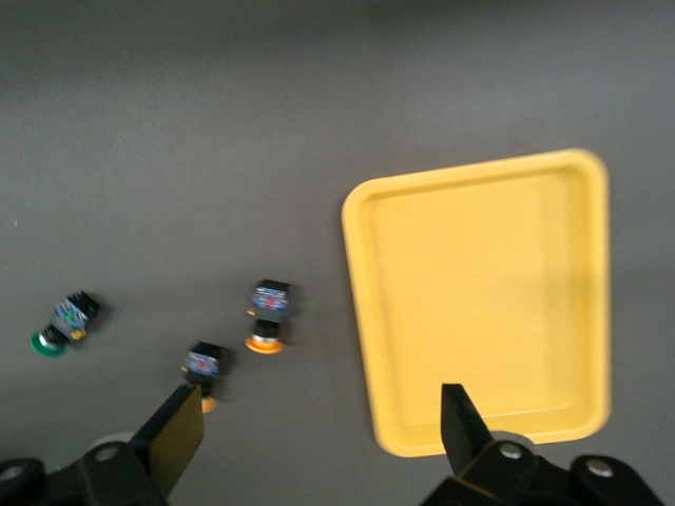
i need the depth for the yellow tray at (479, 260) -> 45.6 cm
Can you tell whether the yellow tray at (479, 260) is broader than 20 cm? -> yes
